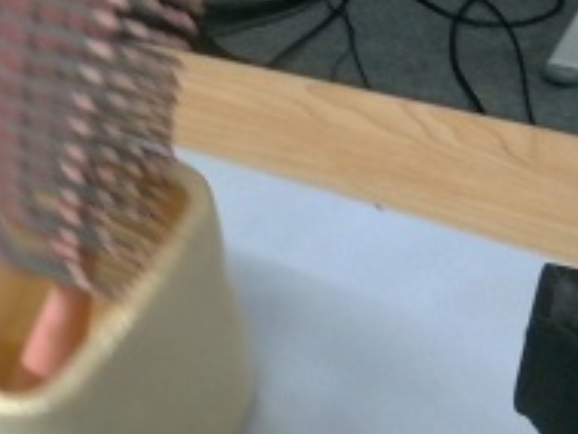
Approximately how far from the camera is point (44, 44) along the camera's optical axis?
0.106 meters

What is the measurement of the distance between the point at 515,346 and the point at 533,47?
48.77 inches

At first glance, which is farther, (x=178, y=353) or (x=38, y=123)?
(x=178, y=353)

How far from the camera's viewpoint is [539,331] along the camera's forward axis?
94mm

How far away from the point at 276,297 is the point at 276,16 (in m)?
1.347

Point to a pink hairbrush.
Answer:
(74, 80)

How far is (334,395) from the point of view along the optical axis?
248 mm

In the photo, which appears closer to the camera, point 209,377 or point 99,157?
point 99,157

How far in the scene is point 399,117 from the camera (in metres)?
0.380

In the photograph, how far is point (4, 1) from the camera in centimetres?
9.9

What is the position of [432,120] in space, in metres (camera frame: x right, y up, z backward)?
(0.074, 0.050, -0.375)

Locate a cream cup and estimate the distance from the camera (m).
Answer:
(120, 386), 0.150 m

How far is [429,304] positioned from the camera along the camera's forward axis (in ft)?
0.894

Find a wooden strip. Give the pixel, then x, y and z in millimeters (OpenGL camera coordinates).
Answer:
(509, 172), at (104, 21, -347)

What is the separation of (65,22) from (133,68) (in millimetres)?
15

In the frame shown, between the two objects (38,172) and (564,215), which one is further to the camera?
(564,215)

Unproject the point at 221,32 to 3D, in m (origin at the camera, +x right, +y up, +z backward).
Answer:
(-0.157, 0.414, -1.516)

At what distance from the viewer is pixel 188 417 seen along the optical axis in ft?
0.620

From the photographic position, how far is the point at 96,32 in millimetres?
110

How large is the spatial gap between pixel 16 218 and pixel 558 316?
92mm
